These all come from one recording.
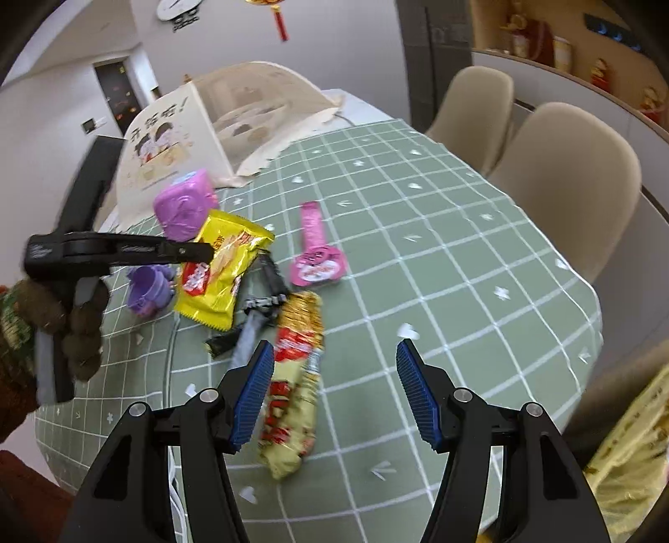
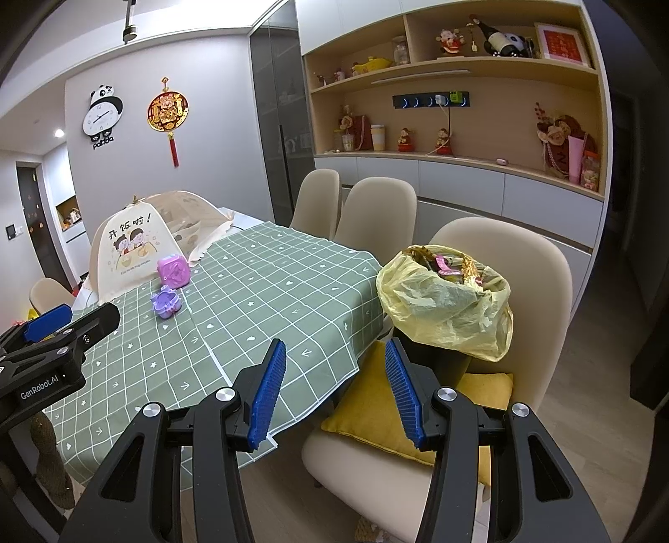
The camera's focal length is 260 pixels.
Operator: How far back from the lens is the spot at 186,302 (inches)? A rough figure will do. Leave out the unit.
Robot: 21
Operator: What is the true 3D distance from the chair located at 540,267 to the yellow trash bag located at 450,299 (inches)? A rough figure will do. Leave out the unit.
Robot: 10
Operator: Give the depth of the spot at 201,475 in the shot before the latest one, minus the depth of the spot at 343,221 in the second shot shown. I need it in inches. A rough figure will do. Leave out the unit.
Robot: -45
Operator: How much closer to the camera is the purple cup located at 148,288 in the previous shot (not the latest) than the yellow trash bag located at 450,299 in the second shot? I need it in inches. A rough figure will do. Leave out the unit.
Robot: 5
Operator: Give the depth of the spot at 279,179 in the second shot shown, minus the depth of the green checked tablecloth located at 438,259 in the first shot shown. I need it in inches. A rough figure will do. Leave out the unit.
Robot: 75
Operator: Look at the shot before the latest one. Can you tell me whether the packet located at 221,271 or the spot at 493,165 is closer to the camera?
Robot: packet located at 221,271
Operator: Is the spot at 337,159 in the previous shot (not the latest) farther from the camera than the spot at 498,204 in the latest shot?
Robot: No
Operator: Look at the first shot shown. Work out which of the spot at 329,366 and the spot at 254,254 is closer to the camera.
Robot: spot at 329,366
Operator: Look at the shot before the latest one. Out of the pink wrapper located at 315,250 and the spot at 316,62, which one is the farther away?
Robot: spot at 316,62
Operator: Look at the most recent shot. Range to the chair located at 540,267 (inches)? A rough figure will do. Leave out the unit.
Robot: 16
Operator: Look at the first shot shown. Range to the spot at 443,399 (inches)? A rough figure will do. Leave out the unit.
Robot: 3
